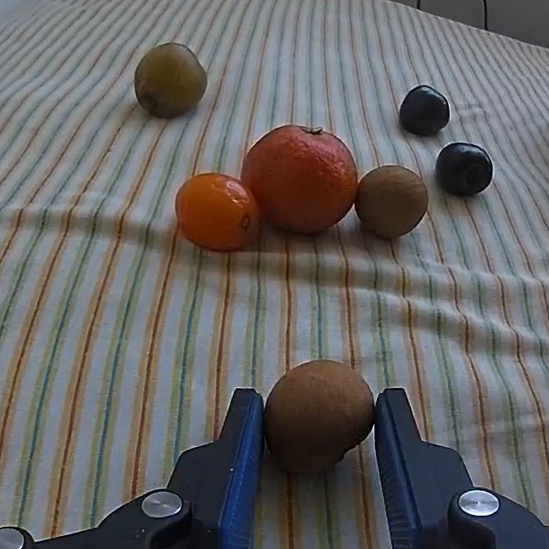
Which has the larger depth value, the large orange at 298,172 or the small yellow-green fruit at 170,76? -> small yellow-green fruit
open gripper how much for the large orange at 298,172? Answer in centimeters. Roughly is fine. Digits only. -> 3
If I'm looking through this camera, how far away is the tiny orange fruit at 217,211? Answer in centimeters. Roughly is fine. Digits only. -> 16
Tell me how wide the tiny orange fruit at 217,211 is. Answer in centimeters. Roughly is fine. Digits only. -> 3
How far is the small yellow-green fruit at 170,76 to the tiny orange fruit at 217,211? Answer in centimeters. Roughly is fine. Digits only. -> 9
